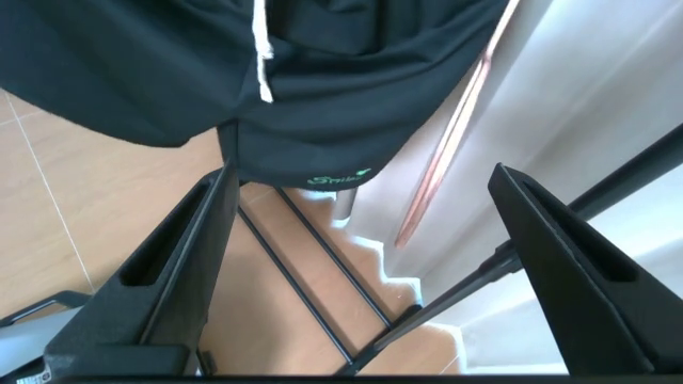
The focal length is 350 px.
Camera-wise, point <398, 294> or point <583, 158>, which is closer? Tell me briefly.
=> Closer: point <583, 158>
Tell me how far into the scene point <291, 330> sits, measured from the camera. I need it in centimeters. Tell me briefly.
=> It's about 105.4 cm away.
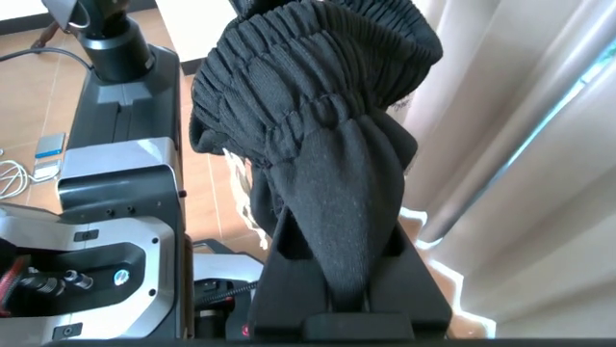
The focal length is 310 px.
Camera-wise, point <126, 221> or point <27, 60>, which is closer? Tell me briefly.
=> Closer: point <126, 221>
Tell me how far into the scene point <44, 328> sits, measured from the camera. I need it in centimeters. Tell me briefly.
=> It's about 30.5 cm away.
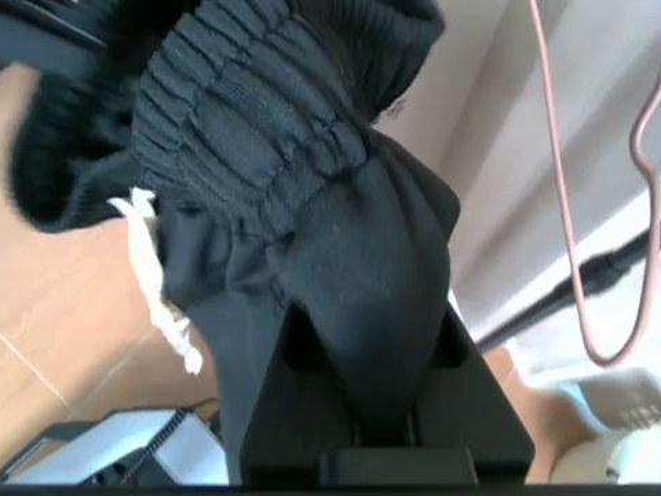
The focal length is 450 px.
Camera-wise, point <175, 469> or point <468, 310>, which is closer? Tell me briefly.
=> Closer: point <175, 469>
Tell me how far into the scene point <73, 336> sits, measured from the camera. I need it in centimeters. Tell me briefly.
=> It's about 113.6 cm away.
